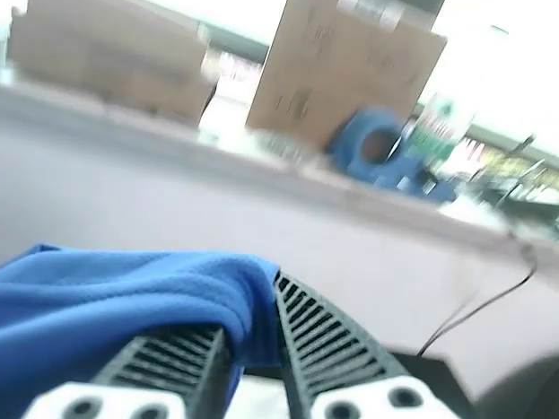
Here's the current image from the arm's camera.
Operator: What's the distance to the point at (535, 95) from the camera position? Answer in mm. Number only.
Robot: 903
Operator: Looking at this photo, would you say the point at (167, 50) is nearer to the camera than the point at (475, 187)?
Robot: Yes.
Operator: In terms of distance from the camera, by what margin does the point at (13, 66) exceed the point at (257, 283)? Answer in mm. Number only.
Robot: 257
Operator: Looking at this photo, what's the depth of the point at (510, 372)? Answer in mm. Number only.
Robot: 675
